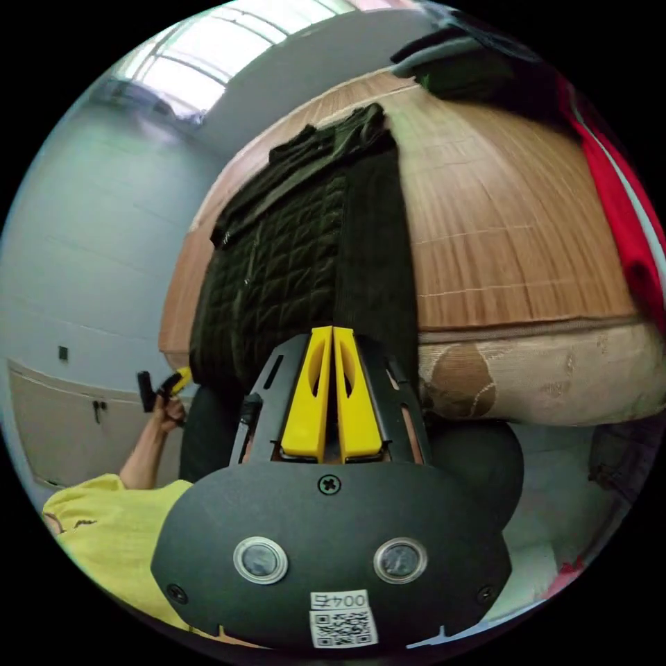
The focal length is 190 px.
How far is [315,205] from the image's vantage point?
0.34 meters

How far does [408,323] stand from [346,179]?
323mm

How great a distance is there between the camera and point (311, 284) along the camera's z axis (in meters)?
0.29

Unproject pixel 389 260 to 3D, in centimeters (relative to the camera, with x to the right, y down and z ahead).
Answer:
(7.4, -10.2, 23.7)

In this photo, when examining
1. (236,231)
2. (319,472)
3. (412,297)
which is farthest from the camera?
(236,231)

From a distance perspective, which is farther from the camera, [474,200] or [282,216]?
[282,216]

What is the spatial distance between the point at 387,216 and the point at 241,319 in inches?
13.20

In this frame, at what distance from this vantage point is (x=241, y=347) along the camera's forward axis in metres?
0.37

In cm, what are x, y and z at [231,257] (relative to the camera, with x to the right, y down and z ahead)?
(-30.7, -24.0, 50.1)

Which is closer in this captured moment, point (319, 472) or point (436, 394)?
point (319, 472)

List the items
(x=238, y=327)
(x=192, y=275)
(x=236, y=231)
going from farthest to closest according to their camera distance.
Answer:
(x=192, y=275) > (x=236, y=231) > (x=238, y=327)

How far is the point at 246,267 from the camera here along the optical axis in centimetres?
43.2

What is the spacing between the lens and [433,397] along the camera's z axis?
0.20m

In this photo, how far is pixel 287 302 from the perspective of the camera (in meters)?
0.32

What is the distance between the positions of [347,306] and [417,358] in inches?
4.38

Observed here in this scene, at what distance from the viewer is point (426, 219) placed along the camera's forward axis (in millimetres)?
227

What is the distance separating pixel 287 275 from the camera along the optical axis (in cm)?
33.4

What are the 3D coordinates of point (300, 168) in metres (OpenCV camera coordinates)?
(-0.090, -0.456, 0.398)

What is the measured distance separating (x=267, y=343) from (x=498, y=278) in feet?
1.16

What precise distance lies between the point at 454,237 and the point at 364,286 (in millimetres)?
139

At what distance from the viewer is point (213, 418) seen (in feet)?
1.51

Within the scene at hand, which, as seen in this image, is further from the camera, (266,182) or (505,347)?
(266,182)

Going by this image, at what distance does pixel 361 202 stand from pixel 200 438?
0.68m
